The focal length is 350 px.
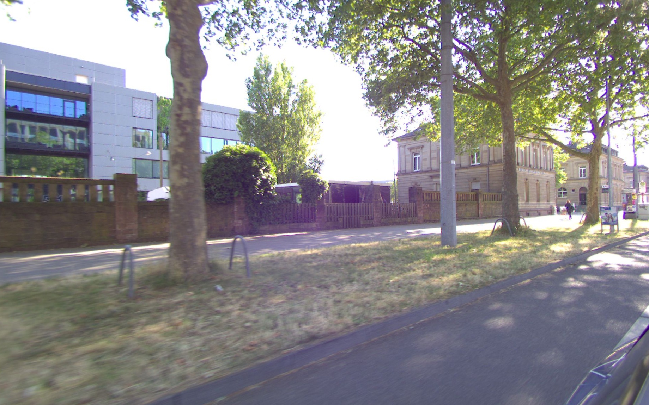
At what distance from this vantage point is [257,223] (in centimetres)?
1642

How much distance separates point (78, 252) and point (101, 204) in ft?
8.02

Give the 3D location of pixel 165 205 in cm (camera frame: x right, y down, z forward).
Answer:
(-636, 10, 1391)

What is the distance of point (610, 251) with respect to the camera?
1032 centimetres

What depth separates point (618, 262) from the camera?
8.47 m

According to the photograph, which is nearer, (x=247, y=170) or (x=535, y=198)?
(x=247, y=170)

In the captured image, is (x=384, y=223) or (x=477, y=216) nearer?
(x=384, y=223)

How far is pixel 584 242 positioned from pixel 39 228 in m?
17.8

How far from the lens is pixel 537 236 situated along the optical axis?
535 inches

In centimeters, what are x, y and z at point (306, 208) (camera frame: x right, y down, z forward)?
(-96, 30, 1844)

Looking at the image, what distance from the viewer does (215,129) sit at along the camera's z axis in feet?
167

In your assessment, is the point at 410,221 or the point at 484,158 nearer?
the point at 410,221

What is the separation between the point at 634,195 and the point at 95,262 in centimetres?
4430

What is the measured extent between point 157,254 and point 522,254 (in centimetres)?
863

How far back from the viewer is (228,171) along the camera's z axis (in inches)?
606

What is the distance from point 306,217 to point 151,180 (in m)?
34.5

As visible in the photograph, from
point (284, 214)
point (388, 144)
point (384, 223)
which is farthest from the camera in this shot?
point (384, 223)

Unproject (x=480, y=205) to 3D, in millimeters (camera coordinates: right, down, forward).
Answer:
(13737, 214, 31071)

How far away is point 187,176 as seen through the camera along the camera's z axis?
5708 mm

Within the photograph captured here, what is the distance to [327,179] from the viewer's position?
21196 millimetres

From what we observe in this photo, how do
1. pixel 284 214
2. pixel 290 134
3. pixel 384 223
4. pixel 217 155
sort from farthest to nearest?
pixel 290 134, pixel 384 223, pixel 284 214, pixel 217 155

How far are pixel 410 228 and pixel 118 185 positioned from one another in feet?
47.0

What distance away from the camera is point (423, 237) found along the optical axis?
14386mm
